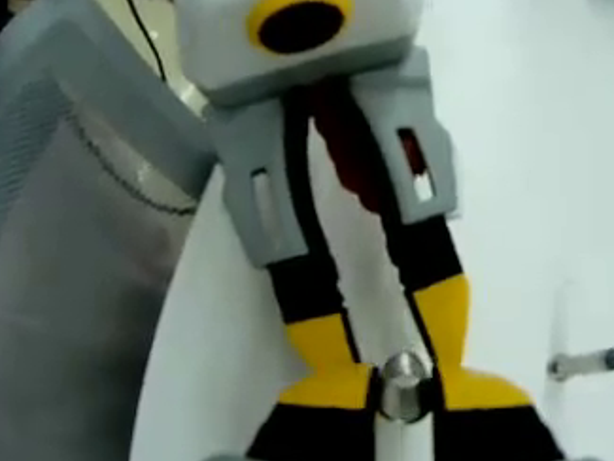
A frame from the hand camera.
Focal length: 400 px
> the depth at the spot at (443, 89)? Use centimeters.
27.0 cm.
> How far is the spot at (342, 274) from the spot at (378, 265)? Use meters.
0.021 m.
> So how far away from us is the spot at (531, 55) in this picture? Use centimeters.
27.5 cm.
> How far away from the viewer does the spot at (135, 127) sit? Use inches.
9.1 in.
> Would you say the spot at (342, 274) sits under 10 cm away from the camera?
No.
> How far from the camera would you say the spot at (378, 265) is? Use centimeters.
22.7 cm.
